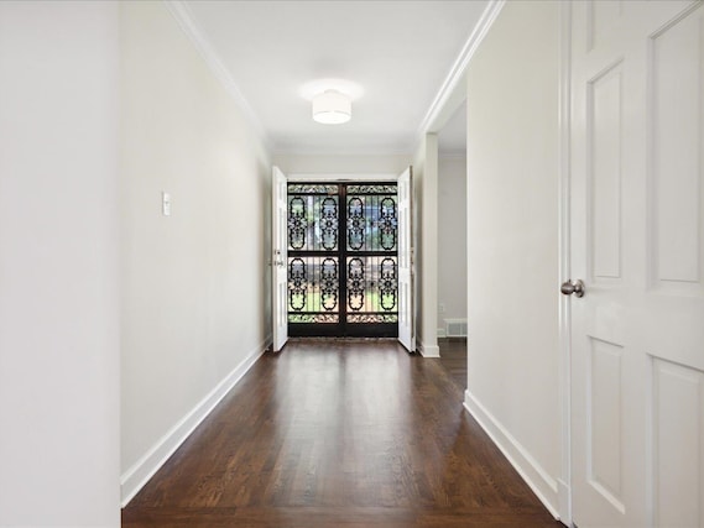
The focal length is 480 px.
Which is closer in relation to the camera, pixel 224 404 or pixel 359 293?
pixel 224 404

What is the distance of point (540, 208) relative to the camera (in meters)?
2.01

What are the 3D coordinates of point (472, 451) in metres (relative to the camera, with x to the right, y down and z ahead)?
(0.60, 0.95, 2.45)

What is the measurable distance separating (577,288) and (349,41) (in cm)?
221

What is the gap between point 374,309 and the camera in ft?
20.3

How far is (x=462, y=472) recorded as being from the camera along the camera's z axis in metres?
2.20

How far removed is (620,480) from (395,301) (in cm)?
471

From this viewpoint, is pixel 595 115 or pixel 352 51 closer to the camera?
pixel 595 115

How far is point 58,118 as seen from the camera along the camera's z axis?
0.80 m

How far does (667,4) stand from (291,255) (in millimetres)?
5155

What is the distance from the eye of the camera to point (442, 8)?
2671 millimetres

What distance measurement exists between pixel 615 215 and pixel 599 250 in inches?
5.5

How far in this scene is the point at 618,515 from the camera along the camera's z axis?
4.79 ft

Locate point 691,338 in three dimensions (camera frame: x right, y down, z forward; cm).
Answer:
(80, 18, 116)

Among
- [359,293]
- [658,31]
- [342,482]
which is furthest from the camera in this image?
[359,293]

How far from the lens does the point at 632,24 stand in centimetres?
137

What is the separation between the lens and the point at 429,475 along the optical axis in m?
2.16

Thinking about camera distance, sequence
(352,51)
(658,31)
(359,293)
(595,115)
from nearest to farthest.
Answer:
(658,31) → (595,115) → (352,51) → (359,293)

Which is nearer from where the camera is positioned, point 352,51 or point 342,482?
point 342,482

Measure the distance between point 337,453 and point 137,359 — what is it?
107 centimetres

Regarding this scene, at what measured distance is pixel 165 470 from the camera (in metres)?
2.18

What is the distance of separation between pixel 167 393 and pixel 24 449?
1.69m

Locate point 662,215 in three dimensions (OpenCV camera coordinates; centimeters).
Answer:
(80, -12, 127)
